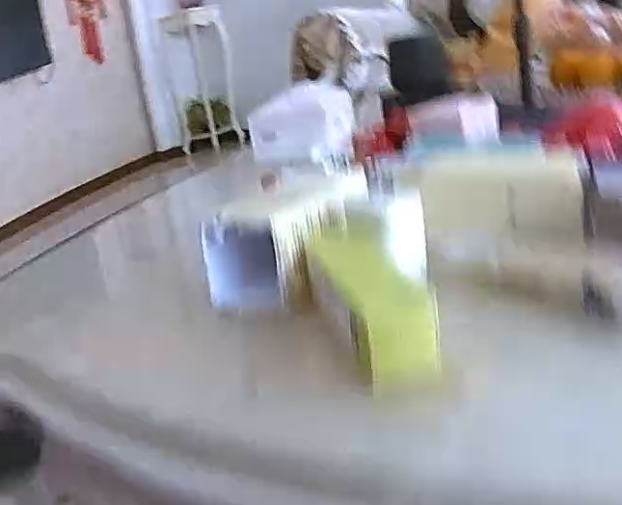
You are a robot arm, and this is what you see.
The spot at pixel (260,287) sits 28.3 cm from the camera.
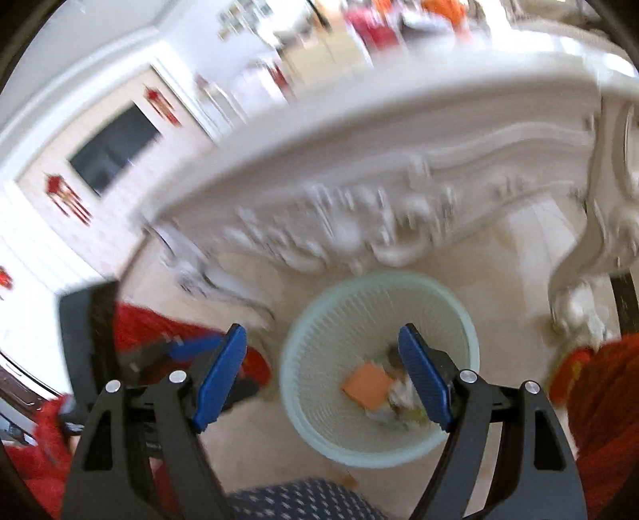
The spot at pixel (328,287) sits 66.5 cm from the camera.
